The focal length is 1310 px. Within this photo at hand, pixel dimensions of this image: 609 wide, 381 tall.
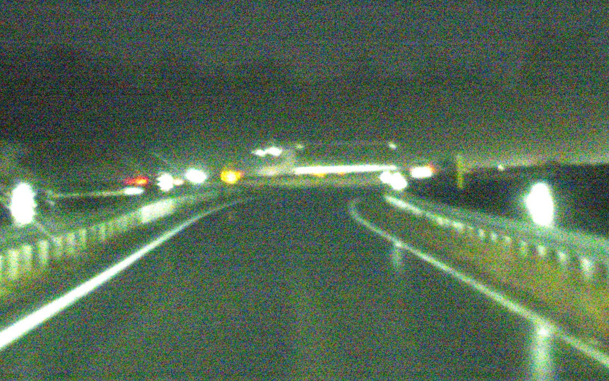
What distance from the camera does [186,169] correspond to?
42.5 meters

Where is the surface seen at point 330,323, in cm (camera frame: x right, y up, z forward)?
(27, -137, 1361)

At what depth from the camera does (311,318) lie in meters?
14.0

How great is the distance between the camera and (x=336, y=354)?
10992 mm

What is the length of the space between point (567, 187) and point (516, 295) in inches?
98.0

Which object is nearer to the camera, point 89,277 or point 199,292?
point 199,292

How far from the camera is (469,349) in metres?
11.4

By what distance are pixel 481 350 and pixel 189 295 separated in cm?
570

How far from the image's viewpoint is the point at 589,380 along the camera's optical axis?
32.9 feet

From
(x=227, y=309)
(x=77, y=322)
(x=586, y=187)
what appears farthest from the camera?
(x=586, y=187)

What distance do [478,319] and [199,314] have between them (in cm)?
299

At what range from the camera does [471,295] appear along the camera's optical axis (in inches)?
620

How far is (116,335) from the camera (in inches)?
482

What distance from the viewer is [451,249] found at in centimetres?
2512

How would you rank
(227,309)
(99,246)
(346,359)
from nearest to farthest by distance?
1. (346,359)
2. (227,309)
3. (99,246)

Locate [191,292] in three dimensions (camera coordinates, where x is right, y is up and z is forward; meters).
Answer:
(-1.45, -1.28, 16.78)

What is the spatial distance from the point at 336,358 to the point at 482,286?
7.28 m

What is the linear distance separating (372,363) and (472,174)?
3890cm

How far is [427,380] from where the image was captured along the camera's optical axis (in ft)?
32.4

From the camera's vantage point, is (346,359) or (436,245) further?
(436,245)

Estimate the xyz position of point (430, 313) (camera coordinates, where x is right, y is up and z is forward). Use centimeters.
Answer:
(137, -133, 1428)

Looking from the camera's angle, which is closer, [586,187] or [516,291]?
[516,291]

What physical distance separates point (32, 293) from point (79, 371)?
645 cm
